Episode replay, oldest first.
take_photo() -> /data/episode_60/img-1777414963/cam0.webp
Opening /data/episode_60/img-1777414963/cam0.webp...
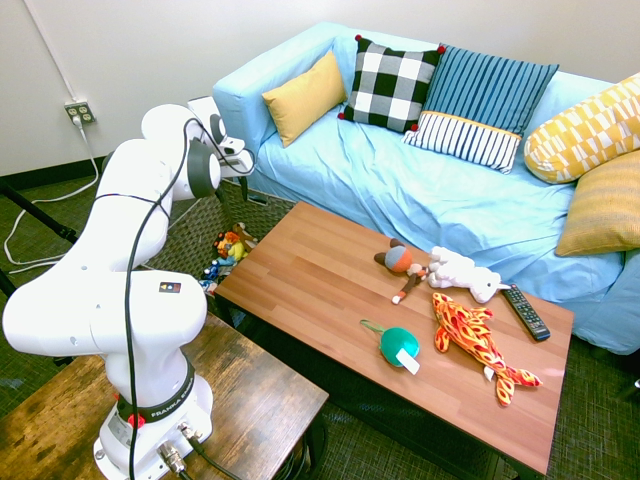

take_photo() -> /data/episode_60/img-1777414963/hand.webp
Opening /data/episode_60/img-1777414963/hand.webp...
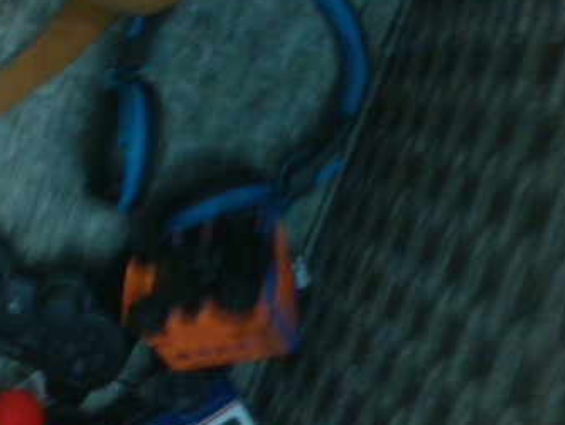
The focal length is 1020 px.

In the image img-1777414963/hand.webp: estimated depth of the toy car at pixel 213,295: 496 mm
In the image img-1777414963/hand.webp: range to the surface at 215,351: 514 mm
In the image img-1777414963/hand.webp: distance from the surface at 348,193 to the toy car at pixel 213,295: 118 mm
